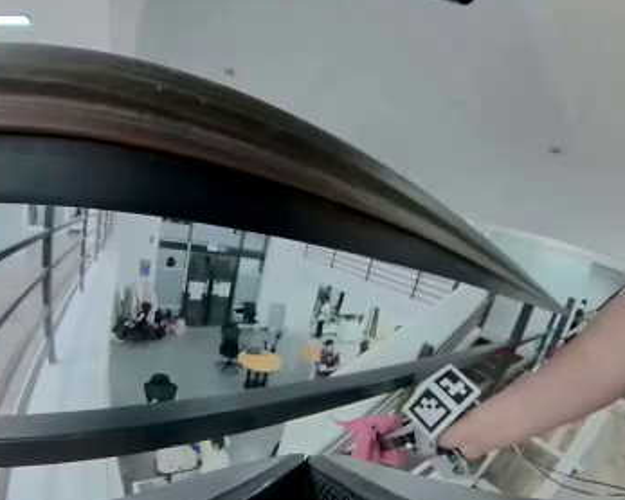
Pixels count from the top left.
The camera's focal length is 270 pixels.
Where along the depth axis is pixel (128, 231), counting from the camera? Give it in millimeters.
6566

distance camera the handrail at (168, 135)
Give it in millimeters.
159

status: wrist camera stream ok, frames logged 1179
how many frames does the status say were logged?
1179 frames

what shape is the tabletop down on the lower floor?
round

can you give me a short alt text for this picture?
A view through a railing down into an open indoor space with tables, chairs and people, with an arm reaching in from the right.

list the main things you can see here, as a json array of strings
["railing", "arm", "black and white marker", "pink cloth-like item", "tables", "office chairs", "glass doors", "people"]

What is the direct line distance between the handrail at (168, 135) and pixel (451, 401)? Give it in millimeters.
423

